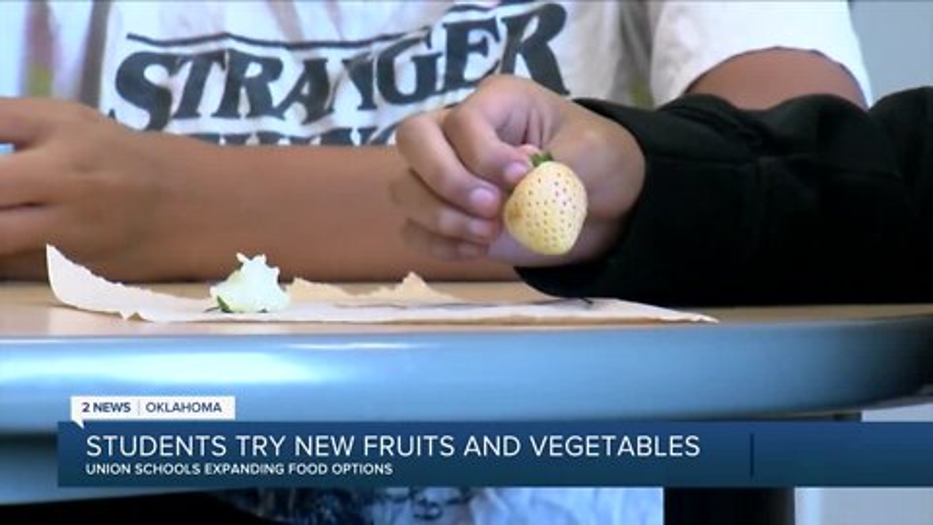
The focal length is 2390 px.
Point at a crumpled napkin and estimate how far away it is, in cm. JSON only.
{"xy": [350, 304], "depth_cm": 91.7}
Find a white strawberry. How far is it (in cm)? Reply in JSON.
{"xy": [547, 207], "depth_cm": 83.1}
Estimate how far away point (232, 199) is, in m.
1.10
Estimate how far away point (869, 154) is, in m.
0.98
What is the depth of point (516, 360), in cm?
73.5
